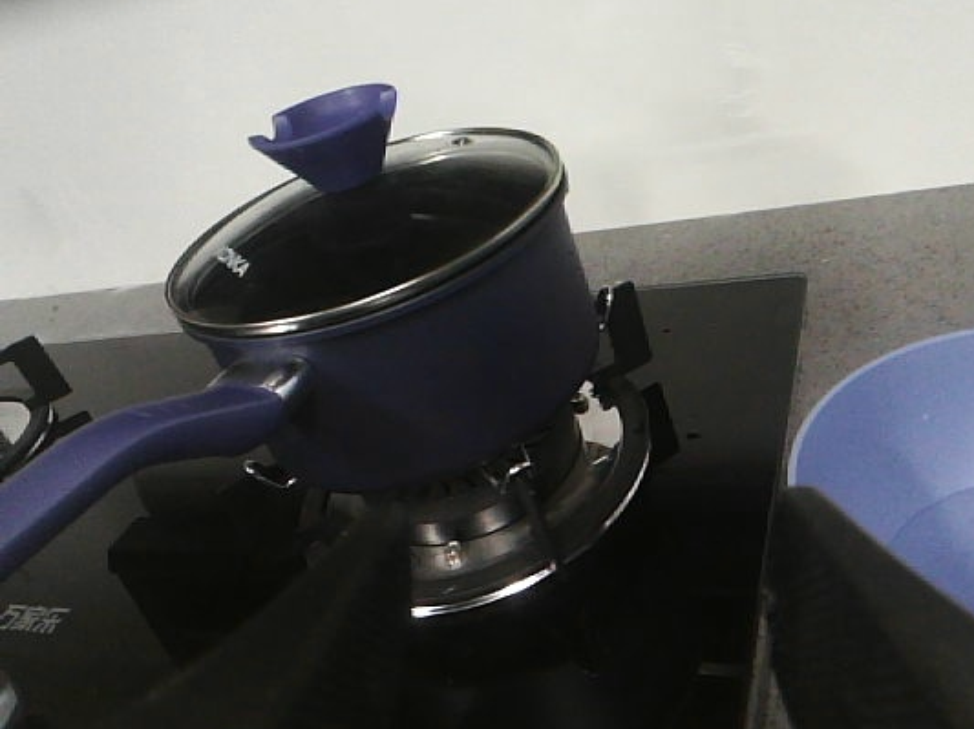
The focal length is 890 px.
What lateral and vertical jog brings the TCP onto the line toward the blue cup-shaped lid knob @ 326,139, in m? Reply in plain English. Answer: About 0.103 m to the left and 0.011 m up.
whats the distance gripper tips -> the long blue handle @ 225,419
Measure in m. Reply in plain English. Answer: Close to 0.215 m.
How much more forward travel do the fingers need to be level with the blue cup-shaped lid knob @ 326,139, in m? Reply in plain English. Answer: Estimated 0.263 m.
